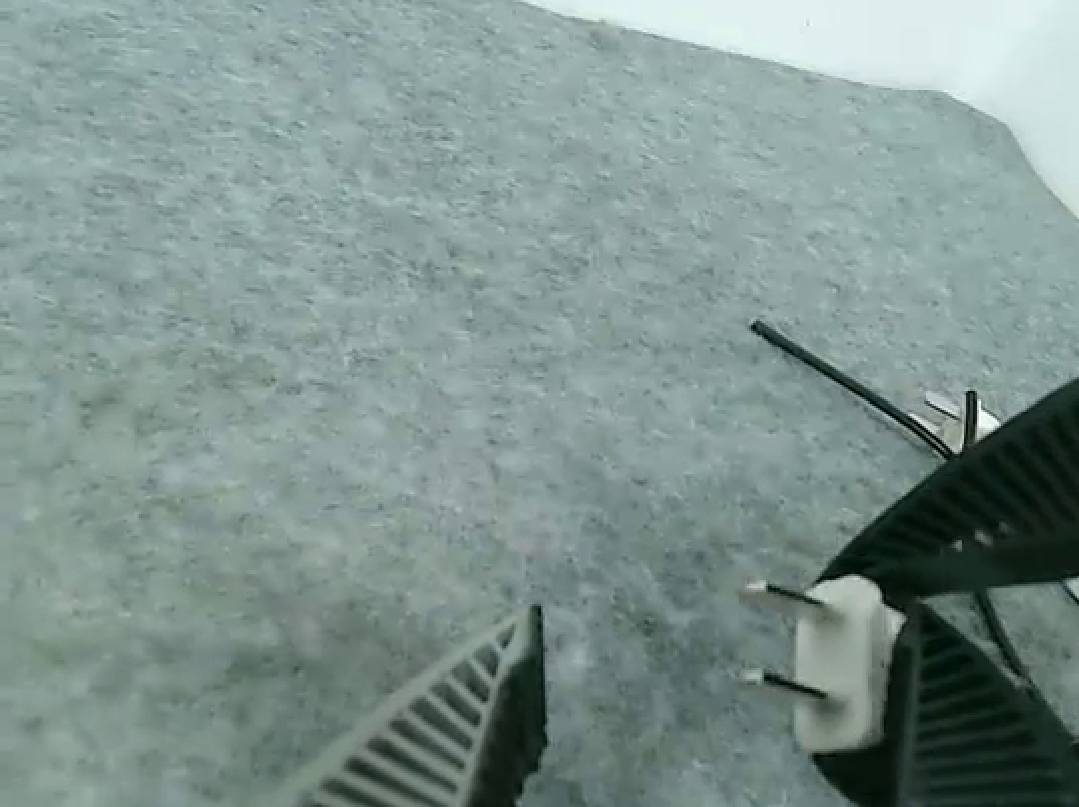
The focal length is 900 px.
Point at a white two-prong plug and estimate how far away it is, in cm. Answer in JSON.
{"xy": [846, 627], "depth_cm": 13.6}
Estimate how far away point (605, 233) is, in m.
0.349
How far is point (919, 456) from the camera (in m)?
0.343
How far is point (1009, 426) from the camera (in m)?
0.126
